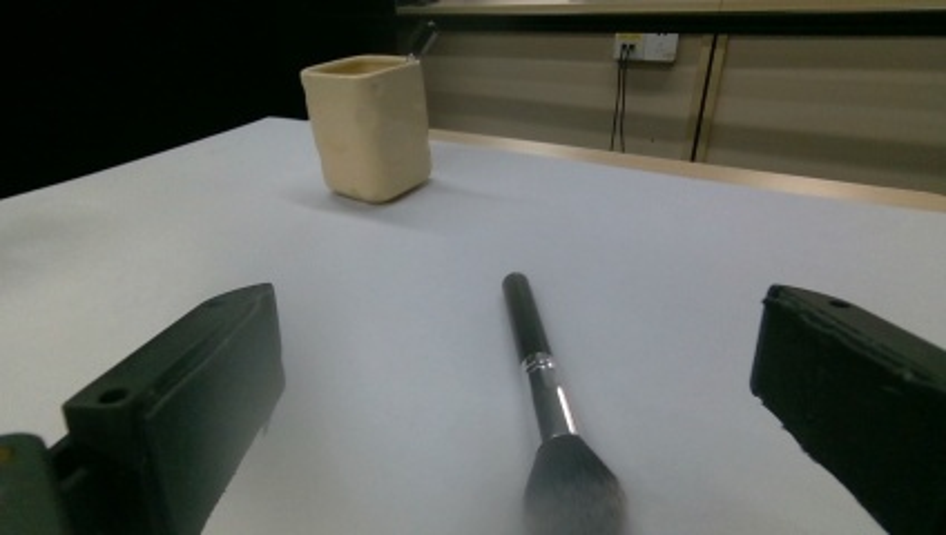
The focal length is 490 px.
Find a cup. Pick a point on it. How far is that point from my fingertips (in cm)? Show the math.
Where the fingertips would meet: pixel (510, 294), depth ~ 11.2 cm
Cup: pixel (367, 101), depth ~ 37.1 cm
Ahead = object depth - fingertip depth = 37.1 - 11.2 = 25.9 cm
Right of the fingertips ~ -8.9 cm
Down from the fingertips ~ -13.3 cm
Total distance = sqrt(ahead**2 + right**2 + down**2) = sqrt(25.9**2 + (-8.9)**2 + (-13.3)**2) = 30.4 cm
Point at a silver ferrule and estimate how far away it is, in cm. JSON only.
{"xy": [549, 402], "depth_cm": 20.1}
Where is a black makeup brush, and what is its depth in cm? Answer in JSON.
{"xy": [572, 489], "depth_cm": 15.9}
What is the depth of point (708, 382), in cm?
22.8
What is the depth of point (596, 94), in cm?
151.0
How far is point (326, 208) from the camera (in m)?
0.426
